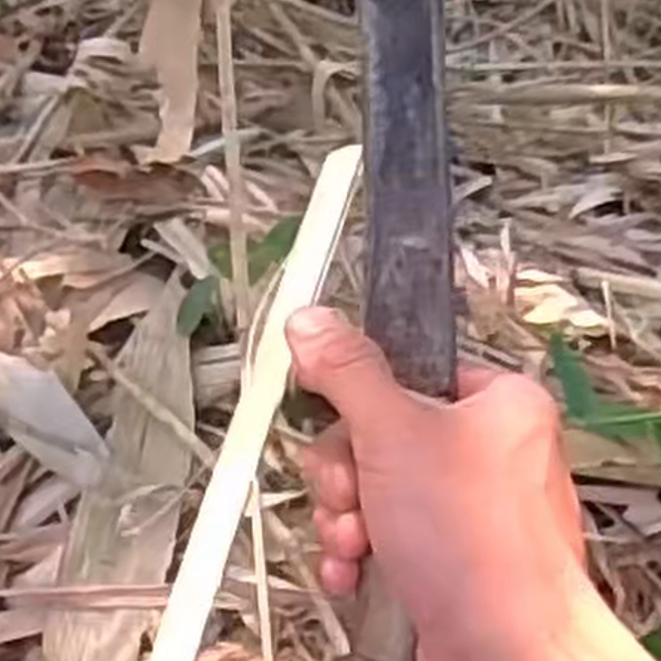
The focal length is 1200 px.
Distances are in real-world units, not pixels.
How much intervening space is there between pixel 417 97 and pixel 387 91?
0.052 ft

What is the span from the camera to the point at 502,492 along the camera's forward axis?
33.1cm

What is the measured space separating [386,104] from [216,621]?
43.9cm

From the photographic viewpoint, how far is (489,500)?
12.93 inches

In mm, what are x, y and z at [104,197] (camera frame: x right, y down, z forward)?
(-181, -106, 956)

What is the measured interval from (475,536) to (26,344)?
0.581m

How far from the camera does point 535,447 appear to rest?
341mm

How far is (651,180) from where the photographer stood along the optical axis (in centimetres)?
152.0

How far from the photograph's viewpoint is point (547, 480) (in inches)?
13.32

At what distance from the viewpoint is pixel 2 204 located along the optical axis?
2.926ft

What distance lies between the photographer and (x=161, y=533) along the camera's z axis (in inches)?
29.85

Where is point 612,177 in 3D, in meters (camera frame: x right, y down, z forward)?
(0.352, -0.189, 1.530)

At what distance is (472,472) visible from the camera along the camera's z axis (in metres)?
0.331

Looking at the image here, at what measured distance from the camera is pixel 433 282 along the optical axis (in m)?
0.374

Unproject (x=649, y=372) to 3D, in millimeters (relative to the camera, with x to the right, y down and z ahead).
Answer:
(265, 37, 1009)
